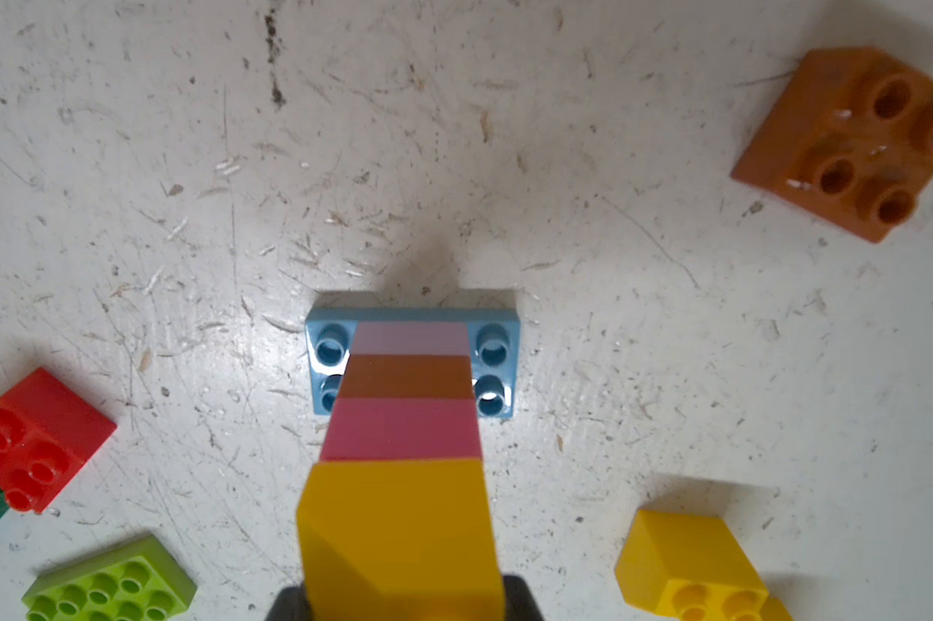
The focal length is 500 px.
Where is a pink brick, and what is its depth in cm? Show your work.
Location: (406, 338)
Endpoints: (354, 338), (468, 339)
Size in pixels = √((468 - 354)² + (339 - 338)²) = 114 px
True size ≈ 3.2 cm
Depth = focal length · true size / size in pixels = 500 · 3.2 / 114 = 14.0 cm
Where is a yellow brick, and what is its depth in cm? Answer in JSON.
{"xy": [685, 572], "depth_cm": 16.0}
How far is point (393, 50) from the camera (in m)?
0.13
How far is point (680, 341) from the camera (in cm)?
15.4
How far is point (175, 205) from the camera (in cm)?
14.3
